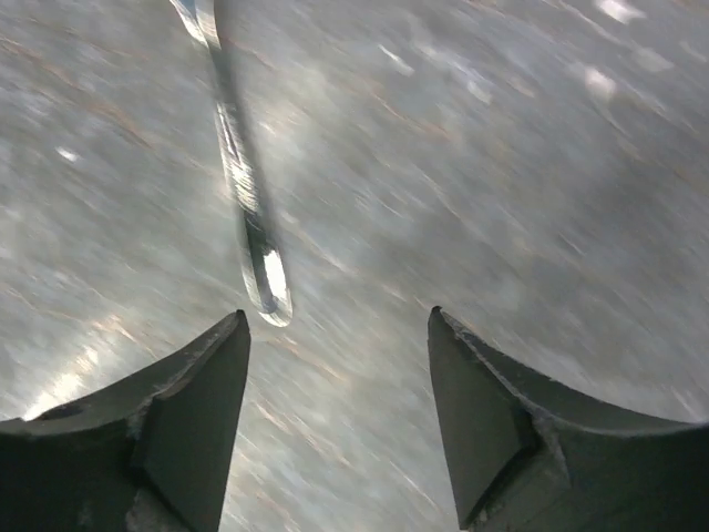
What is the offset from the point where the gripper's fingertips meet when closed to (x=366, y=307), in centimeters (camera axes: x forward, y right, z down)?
(5.9, 1.0, 0.1)

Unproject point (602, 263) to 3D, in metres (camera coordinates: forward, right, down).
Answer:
(0.189, 0.097, -0.001)

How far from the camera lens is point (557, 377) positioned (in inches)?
8.04

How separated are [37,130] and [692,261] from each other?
0.279 m

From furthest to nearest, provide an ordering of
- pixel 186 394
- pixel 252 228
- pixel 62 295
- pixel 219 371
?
pixel 62 295, pixel 252 228, pixel 219 371, pixel 186 394

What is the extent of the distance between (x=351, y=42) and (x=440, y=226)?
3.10 inches

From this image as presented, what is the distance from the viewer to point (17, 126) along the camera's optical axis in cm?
21.1

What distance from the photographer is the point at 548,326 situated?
0.199 m

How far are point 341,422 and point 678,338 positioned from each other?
5.77 inches

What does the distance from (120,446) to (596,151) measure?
7.12 inches

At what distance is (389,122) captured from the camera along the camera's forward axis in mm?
187

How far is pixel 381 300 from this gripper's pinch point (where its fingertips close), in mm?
60

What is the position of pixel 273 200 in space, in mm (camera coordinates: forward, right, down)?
(202, -35, -28)

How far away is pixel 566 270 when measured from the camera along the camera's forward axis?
192 millimetres

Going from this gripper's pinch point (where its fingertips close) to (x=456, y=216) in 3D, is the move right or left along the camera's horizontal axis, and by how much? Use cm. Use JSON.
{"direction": "right", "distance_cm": 4.6}

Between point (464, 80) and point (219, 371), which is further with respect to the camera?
point (464, 80)

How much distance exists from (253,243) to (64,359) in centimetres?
12.3

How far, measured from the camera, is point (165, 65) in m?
0.194

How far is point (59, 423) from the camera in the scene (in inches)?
2.55

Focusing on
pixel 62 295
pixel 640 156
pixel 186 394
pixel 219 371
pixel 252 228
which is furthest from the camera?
pixel 62 295

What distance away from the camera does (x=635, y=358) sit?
7.77 inches

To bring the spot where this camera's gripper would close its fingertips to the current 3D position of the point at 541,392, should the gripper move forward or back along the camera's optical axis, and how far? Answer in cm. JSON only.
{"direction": "back", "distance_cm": 6.4}

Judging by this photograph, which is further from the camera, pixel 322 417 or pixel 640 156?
pixel 322 417

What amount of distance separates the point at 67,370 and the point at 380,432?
0.163 m

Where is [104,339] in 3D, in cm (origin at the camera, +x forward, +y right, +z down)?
(23.3, -12.4, 3.7)

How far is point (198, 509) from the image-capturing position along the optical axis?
9.6 centimetres

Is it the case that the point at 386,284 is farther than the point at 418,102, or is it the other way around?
the point at 386,284
